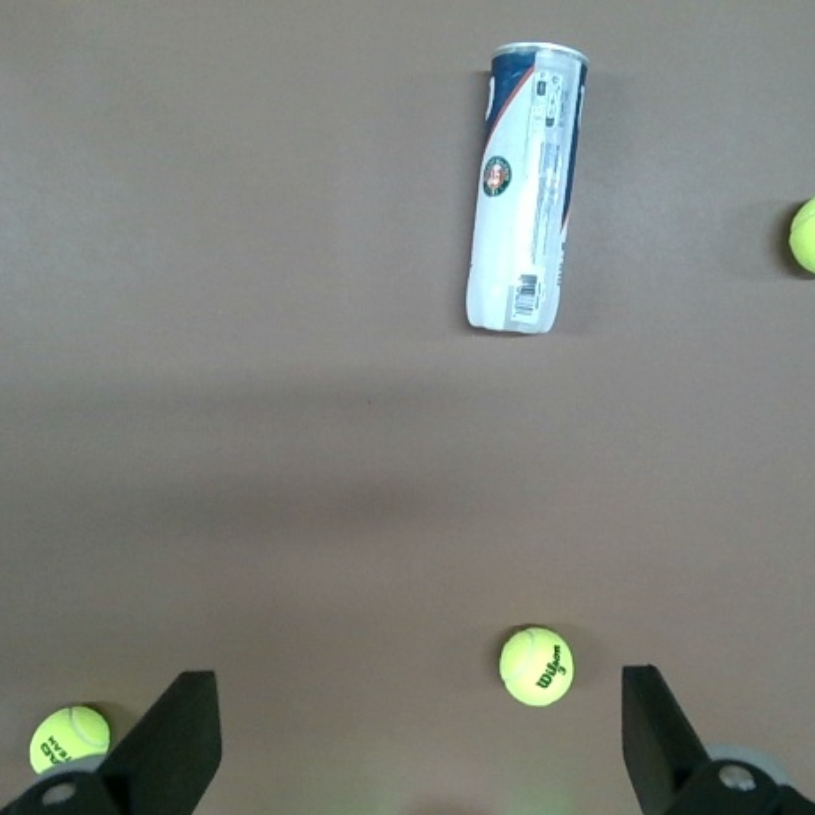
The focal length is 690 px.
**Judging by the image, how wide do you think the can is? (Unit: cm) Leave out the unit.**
7.0

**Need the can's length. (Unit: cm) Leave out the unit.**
20.7

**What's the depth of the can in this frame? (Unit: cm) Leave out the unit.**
49.4

